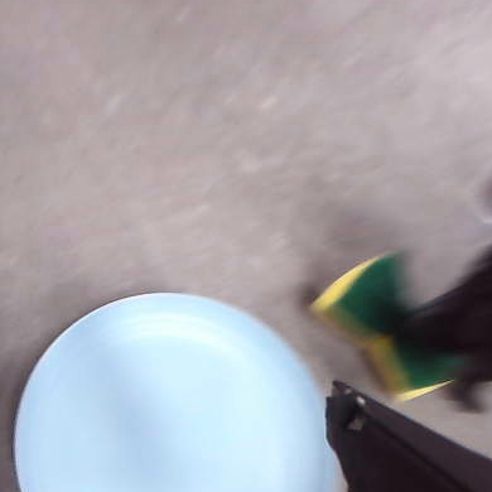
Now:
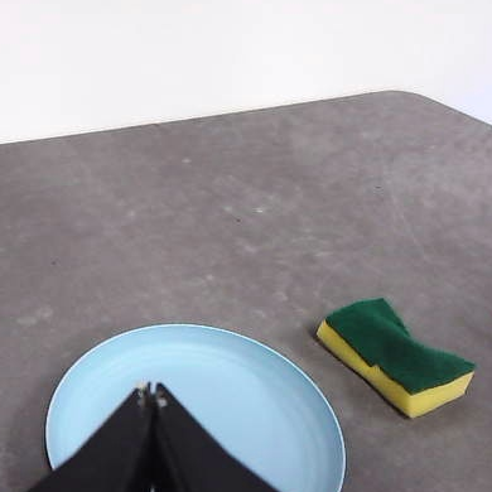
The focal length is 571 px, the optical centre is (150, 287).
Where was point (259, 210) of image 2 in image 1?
[264, 104]
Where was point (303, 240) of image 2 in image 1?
[311, 154]
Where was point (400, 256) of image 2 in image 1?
[416, 183]
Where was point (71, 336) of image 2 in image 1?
[40, 293]
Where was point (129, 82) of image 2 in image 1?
out of view
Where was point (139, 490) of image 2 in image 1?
on the gripper
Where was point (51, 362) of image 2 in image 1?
[17, 331]
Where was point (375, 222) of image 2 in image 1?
[395, 130]
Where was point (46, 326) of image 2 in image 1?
[10, 277]
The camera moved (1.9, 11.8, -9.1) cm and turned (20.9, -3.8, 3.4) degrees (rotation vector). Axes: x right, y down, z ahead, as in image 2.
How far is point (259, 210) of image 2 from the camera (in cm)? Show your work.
Match in image 1: (264, 104)
Lens distortion: small
Corrected for the turn = (264, 104) rotated by (-20.9, 3.8, -3.4) degrees = (293, 310)
Parallax in y = 310 − 210 = 100 px
Pixels from centre = 310 − 287 = 23 px
Depth = (focal length × move down − pixels from centre × move ahead) ÷ parallax = (571 × 11.8 − 23 × (-9.1)) ÷ 100 = (6737.8 − (-209.3)) ÷ 100 = 6947.1 ÷ 100 = 69.5 cm
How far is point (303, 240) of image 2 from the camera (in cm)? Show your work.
Match in image 1: (311, 154)
Lens distortion: small
Corrected for the turn = (311, 154) rotated by (-20.9, 3.8, -3.4) degrees = (347, 354)
Parallax in y = 354 − 240 = 114 px
Pixels from centre = 354 − 287 = 67 px
Depth = (focal length × move down − pixels from centre × move ahead) ÷ parallax = (571 × 11.8 − 67 × (-9.1)) ÷ 114 = (6737.8 − (-609.7)) ÷ 114 = 7347.5 ÷ 114 = 64.5 cm
